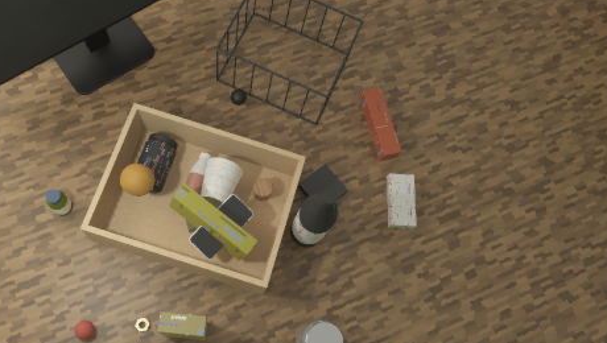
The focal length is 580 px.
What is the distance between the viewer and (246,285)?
1242 mm

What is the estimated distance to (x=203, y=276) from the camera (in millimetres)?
1296

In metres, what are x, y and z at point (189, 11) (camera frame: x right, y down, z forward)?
(-0.302, -0.419, 1.505)

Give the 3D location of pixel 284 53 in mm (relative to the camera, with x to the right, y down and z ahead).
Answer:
(-53, -306, 1506)

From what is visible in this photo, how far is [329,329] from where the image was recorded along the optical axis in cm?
116.7

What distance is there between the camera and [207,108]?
1426mm

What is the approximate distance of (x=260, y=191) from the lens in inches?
52.51

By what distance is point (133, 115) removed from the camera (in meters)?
1.27

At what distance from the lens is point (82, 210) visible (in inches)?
51.28

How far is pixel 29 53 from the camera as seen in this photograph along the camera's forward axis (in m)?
1.25

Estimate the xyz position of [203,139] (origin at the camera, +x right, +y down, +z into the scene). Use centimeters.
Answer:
(-23.2, -7.5, 133.2)

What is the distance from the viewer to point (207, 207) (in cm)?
121.4
